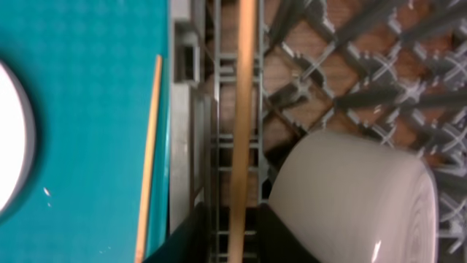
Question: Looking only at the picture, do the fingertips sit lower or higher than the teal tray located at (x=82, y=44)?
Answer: In the picture, the fingertips appear lower than the teal tray located at (x=82, y=44).

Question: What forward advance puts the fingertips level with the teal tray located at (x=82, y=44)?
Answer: I'd say 14.6 cm.

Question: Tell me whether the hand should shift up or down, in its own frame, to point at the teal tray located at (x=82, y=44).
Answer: It's up.

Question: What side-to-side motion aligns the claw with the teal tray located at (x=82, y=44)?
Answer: Something like 13.2 cm left.

